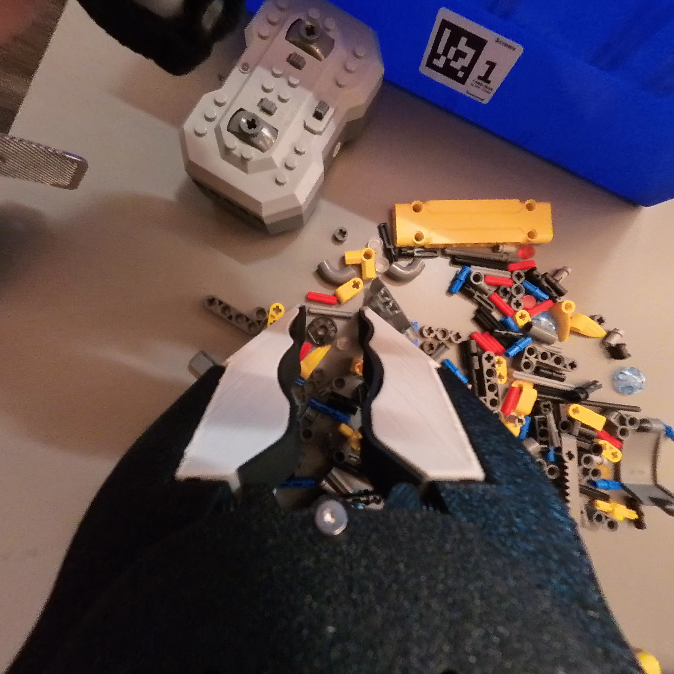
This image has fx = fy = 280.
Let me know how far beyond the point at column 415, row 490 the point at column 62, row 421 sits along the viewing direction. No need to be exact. ~3 inches.
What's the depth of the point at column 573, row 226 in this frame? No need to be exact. ~7 inches.
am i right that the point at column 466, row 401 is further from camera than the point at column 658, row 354 No.
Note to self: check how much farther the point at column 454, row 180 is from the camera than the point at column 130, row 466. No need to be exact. ~4 inches.
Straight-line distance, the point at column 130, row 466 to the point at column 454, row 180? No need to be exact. ~8 inches.
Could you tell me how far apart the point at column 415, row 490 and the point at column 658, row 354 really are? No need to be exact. ~8 inches.
